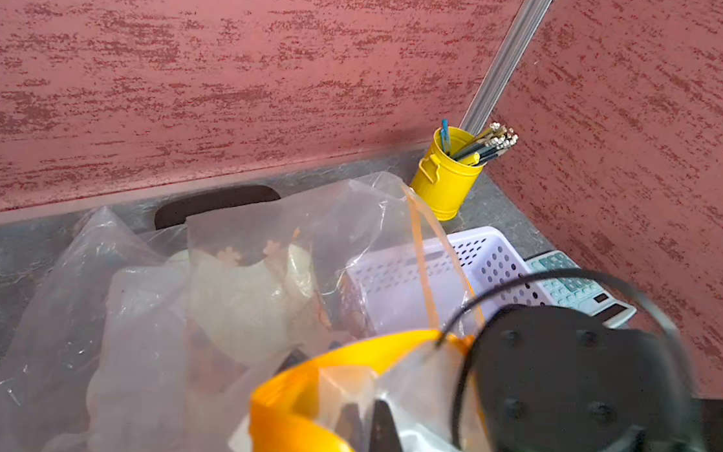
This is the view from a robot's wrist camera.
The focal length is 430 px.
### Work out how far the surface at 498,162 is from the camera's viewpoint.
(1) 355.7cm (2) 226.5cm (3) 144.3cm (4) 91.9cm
(4)

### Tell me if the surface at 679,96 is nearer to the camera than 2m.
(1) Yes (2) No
(1)

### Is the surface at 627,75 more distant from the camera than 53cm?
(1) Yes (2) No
(1)

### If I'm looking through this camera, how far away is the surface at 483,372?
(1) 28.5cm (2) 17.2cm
(2)

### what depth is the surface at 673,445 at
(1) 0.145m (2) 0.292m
(1)

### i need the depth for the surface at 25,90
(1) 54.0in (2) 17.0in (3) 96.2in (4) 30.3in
(2)

